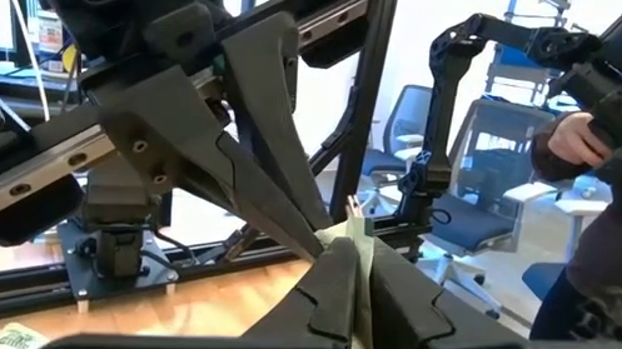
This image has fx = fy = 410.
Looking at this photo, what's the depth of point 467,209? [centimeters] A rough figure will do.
Point 467,209 sits about 230 cm away.
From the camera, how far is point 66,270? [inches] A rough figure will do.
Approximately 20 in.
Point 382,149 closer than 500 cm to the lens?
Yes
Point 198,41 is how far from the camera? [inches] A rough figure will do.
Maybe 6 in.
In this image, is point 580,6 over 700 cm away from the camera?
No
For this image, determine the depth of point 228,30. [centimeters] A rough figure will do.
Close to 15 cm.
